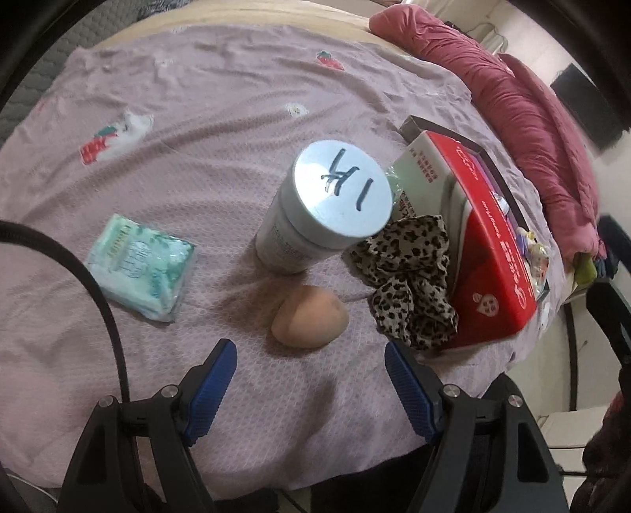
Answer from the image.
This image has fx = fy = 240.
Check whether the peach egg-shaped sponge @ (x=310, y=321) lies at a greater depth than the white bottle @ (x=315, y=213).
yes

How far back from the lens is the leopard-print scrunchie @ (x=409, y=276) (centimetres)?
17.7 centimetres

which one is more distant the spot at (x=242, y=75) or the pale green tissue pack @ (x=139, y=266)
the spot at (x=242, y=75)

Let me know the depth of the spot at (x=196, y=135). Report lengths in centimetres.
18.4 centimetres

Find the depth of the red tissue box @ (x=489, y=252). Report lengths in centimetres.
13.7 centimetres

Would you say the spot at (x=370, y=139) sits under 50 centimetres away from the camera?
yes

